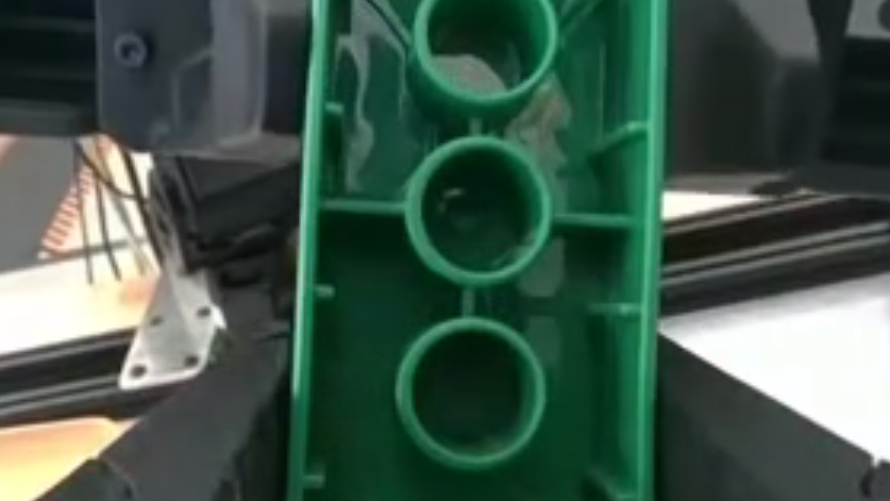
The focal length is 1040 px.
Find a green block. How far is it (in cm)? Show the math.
Location: (476, 212)
Edges: (303, 211), (657, 230)
Apparent span = sqrt((657 - 303)**2 + (230 - 211)**2) = 355 px
Real span ~ 3.2 cm
Depth = focal length * real span / apparent span = 1040 * 3.2 / 355 = 9.4 cm
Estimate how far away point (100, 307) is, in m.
0.676
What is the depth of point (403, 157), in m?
0.102
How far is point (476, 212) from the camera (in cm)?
10.0
